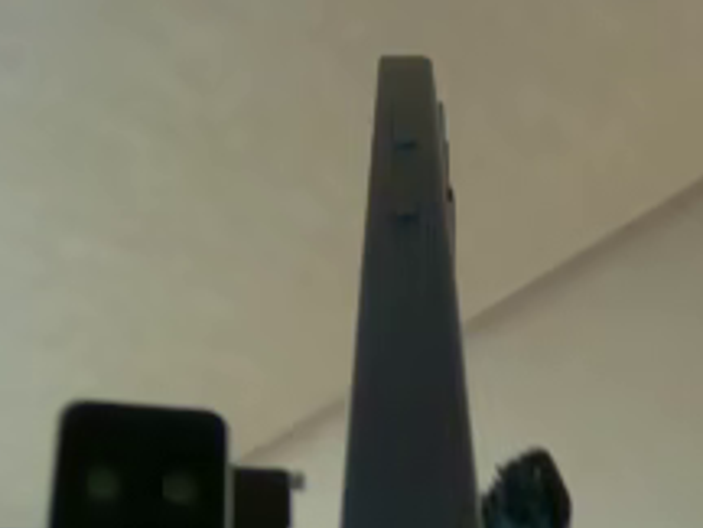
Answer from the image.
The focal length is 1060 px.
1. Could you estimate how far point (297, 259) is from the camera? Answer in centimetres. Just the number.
73
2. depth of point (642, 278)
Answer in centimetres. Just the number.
101
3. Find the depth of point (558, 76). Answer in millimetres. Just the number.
689
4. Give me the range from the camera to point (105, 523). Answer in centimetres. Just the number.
25
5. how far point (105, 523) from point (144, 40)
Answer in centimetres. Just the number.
32
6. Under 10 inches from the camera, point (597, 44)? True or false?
False
